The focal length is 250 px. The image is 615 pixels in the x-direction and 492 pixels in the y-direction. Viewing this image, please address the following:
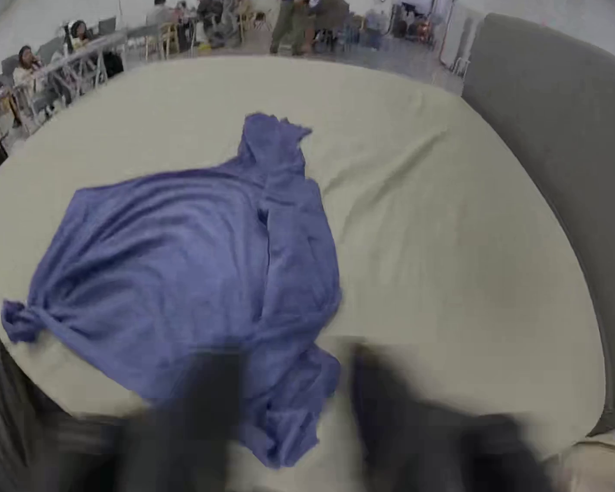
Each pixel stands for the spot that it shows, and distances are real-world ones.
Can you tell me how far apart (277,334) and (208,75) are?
3.344ft

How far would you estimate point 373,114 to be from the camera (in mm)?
624

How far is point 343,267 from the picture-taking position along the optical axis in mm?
322

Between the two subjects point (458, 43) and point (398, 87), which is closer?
point (398, 87)

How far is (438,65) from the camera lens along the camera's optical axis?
14.594 ft

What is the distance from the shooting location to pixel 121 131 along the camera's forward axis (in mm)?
504

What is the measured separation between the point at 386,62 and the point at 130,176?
15.720 feet

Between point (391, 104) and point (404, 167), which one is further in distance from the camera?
point (391, 104)

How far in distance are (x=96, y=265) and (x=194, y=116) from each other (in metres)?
0.47

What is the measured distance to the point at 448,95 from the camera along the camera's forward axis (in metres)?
0.93

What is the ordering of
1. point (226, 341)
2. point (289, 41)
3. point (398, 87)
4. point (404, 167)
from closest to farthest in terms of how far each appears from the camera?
point (226, 341)
point (404, 167)
point (398, 87)
point (289, 41)

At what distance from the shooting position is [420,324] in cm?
28.3

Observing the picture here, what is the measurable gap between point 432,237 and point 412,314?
14.3 centimetres

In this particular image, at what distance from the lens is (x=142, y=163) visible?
16.56 inches

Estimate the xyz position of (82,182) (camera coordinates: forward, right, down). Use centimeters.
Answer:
(37.8, -49.6, -13.3)

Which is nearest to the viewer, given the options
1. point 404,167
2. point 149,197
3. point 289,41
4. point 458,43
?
point 149,197

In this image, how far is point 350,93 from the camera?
0.72m

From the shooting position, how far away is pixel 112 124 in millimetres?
532

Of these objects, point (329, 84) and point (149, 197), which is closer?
point (149, 197)

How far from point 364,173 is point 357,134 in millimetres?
153

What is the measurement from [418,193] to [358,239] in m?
0.18

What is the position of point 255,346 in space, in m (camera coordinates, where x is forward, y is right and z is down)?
(0.238, -0.053, 0.105)

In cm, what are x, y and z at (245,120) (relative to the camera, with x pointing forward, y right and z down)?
(45.3, -12.6, -25.9)
